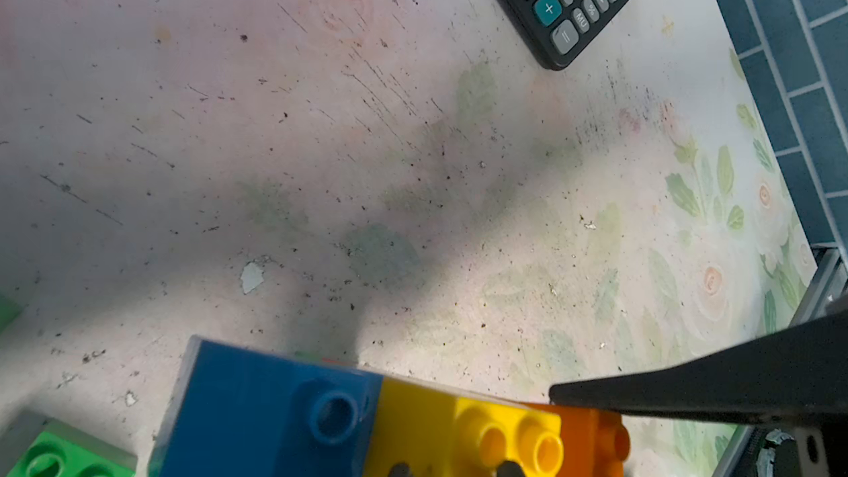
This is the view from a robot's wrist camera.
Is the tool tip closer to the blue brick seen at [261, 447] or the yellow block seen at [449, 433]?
yellow block
